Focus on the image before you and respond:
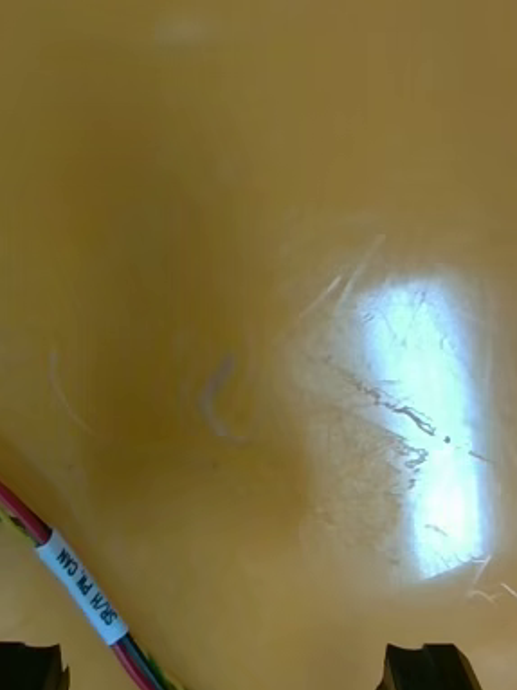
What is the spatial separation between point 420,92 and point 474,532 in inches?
3.14

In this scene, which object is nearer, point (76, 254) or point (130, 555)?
point (76, 254)

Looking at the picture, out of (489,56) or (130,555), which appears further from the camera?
(130,555)

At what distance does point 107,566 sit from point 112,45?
0.281ft

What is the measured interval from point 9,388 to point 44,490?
0.019 m

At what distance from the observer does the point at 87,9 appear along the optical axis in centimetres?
9.3

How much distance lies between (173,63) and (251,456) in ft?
0.209

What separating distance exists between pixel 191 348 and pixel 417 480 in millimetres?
48

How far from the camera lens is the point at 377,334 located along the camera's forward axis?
11.7 cm

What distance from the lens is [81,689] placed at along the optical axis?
5.27 inches

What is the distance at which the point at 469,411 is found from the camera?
0.125 metres

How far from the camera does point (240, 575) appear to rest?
0.130 m

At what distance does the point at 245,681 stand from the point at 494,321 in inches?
3.26

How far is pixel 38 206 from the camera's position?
101 mm

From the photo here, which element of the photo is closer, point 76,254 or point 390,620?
point 76,254

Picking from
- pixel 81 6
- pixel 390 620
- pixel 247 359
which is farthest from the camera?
pixel 390 620

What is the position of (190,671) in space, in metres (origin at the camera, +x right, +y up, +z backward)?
(-0.013, -0.062, -0.136)

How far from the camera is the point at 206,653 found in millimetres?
135

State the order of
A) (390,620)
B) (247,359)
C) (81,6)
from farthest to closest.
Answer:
(390,620)
(247,359)
(81,6)

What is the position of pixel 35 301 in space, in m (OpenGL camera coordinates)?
(-0.034, 0.007, -0.106)

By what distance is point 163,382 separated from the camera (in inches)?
4.50

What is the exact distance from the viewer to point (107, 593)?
127mm

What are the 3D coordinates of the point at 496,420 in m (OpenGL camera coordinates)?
(0.041, -0.013, -0.127)
